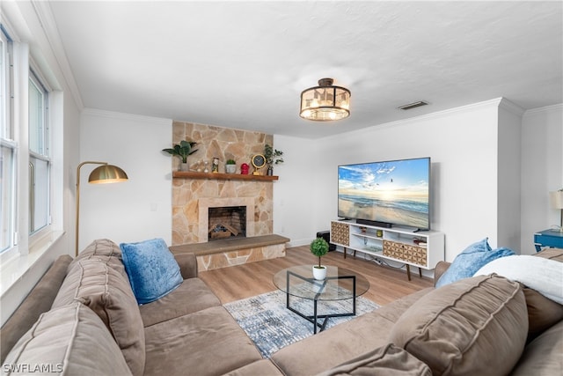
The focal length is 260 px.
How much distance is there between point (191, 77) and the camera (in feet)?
8.52

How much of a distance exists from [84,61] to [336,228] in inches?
166

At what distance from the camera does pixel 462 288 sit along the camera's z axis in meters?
0.93

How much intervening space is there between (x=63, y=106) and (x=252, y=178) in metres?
2.97

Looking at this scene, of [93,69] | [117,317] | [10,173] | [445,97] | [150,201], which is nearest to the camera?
[117,317]

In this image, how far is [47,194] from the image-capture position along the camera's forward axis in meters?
2.23

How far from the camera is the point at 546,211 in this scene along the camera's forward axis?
3414 mm

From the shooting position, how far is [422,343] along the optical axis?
0.70m

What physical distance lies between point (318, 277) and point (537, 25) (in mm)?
2549

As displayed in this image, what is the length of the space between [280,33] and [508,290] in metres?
1.92

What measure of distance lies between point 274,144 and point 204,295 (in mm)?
3770

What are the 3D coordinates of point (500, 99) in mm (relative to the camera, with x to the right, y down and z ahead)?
(2607, -1059, 3084)

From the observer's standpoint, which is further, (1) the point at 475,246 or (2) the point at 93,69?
(2) the point at 93,69

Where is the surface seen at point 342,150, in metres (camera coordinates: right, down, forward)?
(1.23, -0.76, 5.21)

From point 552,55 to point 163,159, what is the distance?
470 centimetres

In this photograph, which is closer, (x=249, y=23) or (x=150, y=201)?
(x=249, y=23)

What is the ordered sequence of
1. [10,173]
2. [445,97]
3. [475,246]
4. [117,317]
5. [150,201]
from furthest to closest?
[150,201]
[445,97]
[475,246]
[10,173]
[117,317]

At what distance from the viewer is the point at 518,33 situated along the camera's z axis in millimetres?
1823

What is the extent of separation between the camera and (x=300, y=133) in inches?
206

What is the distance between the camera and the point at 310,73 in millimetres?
2441

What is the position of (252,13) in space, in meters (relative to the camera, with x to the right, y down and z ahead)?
(-0.18, -1.10, 1.64)

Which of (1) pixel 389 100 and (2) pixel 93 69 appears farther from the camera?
(1) pixel 389 100

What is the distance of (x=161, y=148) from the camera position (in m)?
4.20
